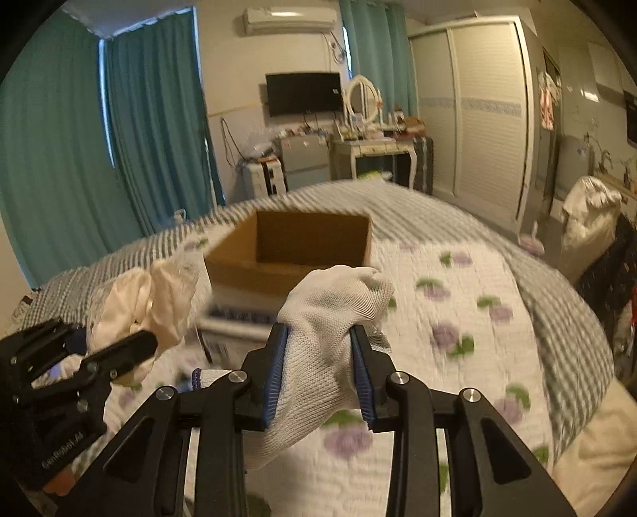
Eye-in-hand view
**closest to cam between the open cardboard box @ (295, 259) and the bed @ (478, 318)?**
The bed

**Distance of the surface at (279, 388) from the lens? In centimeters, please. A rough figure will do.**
8 centimeters

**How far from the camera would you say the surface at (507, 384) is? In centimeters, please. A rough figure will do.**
22 centimeters

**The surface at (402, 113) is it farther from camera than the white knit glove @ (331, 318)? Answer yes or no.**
Yes

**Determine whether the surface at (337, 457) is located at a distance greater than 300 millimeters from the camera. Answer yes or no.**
No

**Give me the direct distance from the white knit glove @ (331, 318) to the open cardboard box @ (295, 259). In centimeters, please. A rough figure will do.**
39 centimeters

